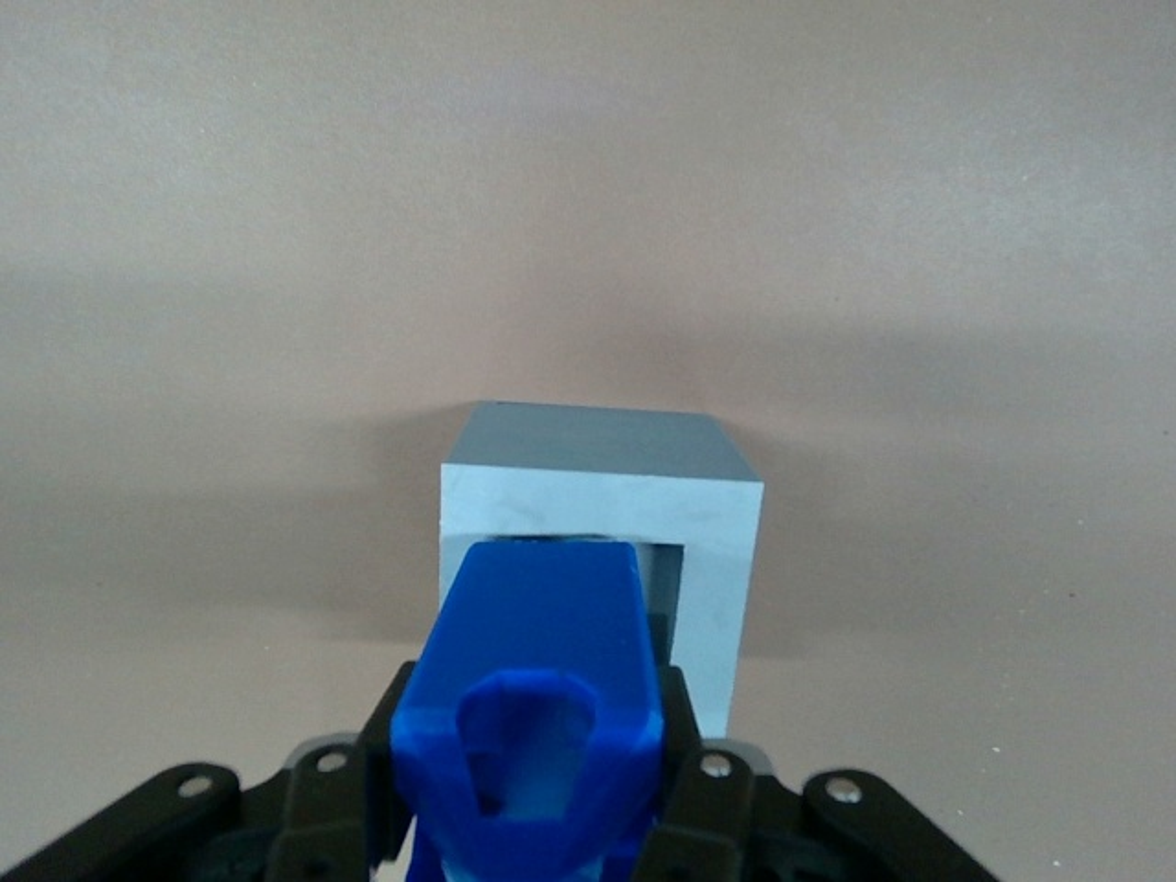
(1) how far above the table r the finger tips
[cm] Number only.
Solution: 13.0
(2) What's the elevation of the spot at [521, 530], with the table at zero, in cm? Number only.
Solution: 7.8
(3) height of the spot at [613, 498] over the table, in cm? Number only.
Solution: 7.7
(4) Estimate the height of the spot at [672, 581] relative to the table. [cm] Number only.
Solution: 7.3
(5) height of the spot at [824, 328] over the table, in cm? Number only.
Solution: 0.0
